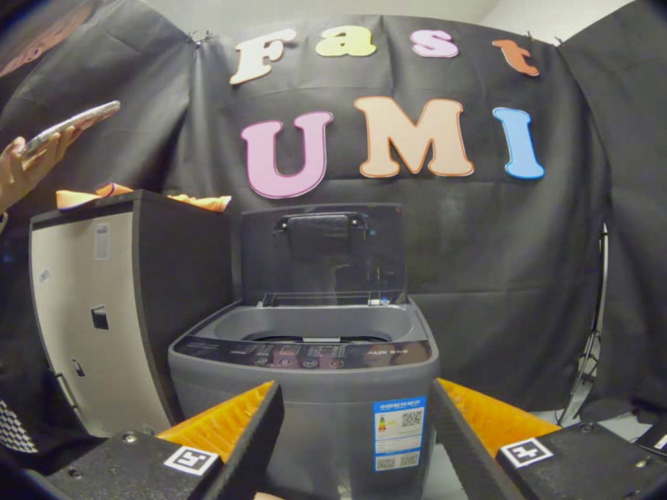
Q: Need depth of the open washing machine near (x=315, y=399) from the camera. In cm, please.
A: 27.4 centimetres
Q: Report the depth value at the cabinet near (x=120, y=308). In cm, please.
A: 35.0 centimetres
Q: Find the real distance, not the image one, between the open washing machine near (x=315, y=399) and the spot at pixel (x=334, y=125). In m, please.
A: 0.758 metres
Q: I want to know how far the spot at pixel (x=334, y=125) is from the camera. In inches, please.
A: 30.1 inches
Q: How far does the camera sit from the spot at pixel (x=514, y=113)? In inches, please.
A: 27.0 inches
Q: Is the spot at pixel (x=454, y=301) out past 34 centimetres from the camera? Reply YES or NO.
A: YES
